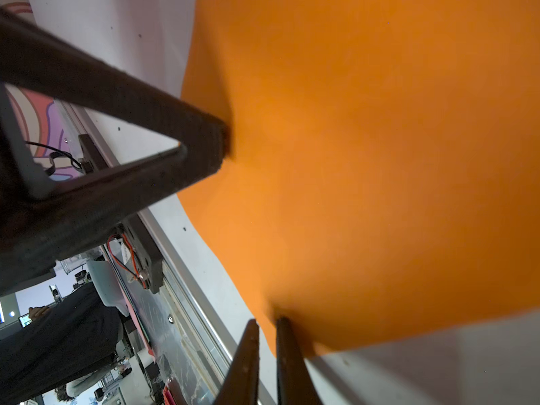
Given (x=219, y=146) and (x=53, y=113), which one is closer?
(x=219, y=146)

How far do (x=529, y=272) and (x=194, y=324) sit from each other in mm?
211

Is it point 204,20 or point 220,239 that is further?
point 220,239

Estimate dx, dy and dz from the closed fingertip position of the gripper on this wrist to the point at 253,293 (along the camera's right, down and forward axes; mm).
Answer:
(-9, -10, 12)

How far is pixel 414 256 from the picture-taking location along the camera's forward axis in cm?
5.0

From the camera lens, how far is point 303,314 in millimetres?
85

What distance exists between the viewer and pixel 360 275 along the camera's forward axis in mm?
61

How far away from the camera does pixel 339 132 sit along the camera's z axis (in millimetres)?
51

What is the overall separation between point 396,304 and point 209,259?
3.99 inches

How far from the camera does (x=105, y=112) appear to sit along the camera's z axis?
0.06 meters

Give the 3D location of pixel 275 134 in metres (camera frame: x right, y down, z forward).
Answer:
(0.002, -0.018, 0.063)

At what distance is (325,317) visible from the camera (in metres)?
0.08

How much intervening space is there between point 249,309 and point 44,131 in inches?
21.51

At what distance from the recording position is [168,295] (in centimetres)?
22.9

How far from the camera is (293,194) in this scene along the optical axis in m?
0.07

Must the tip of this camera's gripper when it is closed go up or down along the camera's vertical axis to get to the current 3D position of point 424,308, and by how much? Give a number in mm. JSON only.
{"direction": "up", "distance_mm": 28}

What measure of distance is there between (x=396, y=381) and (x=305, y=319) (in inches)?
1.25

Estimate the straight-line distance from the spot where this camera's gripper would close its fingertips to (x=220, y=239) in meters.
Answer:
0.05

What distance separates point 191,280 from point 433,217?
17.0 centimetres

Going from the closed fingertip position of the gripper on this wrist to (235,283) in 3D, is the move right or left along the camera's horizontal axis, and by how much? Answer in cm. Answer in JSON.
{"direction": "left", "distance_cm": 1.9}

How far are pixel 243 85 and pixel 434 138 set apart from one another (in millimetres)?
50

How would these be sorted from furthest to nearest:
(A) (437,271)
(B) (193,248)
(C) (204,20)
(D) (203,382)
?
(D) (203,382) → (B) (193,248) → (C) (204,20) → (A) (437,271)

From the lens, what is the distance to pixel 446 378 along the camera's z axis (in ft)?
0.17

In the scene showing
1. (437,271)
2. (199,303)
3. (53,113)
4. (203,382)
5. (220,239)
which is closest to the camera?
(437,271)

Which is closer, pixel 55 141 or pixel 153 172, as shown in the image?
pixel 153 172

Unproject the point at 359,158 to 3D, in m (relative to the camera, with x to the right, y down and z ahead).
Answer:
(0.020, -0.009, 0.050)

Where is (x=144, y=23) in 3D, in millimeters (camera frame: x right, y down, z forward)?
(-55, -73, 100)
